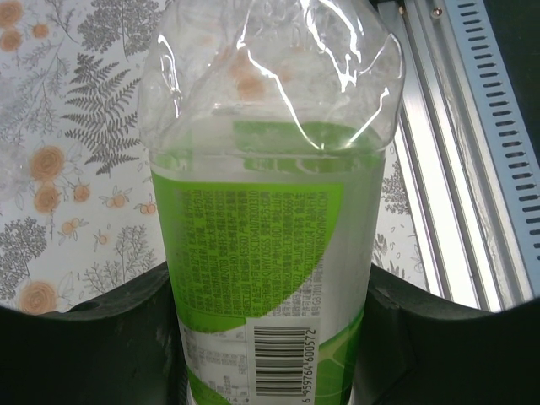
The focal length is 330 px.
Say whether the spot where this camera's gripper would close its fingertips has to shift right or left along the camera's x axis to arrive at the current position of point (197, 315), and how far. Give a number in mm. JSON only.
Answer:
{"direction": "left", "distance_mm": 18}

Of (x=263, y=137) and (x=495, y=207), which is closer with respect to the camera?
(x=263, y=137)

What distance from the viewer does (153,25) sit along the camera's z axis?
389mm

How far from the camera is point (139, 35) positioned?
38.8 centimetres

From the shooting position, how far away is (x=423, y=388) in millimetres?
60

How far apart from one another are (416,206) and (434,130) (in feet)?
0.271

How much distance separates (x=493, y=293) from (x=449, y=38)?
0.266 meters

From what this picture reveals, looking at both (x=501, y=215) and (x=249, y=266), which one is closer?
(x=249, y=266)

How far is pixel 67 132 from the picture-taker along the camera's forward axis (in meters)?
0.367

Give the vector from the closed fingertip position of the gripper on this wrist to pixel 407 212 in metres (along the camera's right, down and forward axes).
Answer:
(0.134, -0.010, 0.169)

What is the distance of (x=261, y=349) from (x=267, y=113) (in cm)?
5.5

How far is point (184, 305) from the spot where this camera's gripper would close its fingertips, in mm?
72

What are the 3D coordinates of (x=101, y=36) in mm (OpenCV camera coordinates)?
(-198, -199, 392)

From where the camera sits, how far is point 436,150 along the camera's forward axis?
329mm

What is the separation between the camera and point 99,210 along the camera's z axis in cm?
34.4

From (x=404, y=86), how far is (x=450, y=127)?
6.3cm

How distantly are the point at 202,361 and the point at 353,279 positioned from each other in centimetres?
4.4

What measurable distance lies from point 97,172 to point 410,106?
0.339 m

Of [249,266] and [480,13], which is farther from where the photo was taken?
[480,13]

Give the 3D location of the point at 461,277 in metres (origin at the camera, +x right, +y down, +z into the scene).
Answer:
(0.179, 0.068, 0.302)

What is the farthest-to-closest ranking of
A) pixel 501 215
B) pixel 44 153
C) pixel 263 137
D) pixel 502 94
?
pixel 44 153
pixel 502 94
pixel 501 215
pixel 263 137

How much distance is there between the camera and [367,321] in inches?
3.40

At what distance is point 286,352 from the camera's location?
0.258 feet

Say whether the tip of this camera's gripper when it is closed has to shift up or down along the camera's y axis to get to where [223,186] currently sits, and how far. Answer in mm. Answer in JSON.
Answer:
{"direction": "up", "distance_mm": 22}

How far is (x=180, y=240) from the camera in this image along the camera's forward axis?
7.2 cm

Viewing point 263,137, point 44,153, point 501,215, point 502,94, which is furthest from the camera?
point 44,153

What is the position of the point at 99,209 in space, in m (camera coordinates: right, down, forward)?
(-0.176, 0.007, 0.345)
